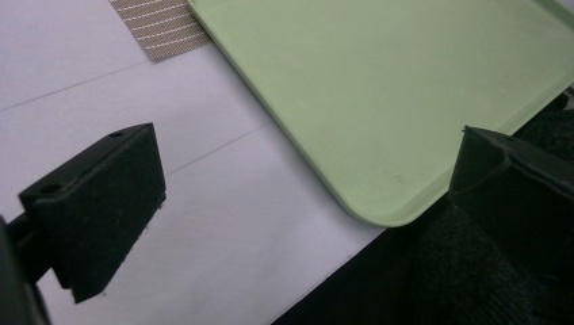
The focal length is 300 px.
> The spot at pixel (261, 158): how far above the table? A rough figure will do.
0.00 meters
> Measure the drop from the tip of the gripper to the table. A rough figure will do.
0.09 meters
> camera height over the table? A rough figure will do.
0.18 meters
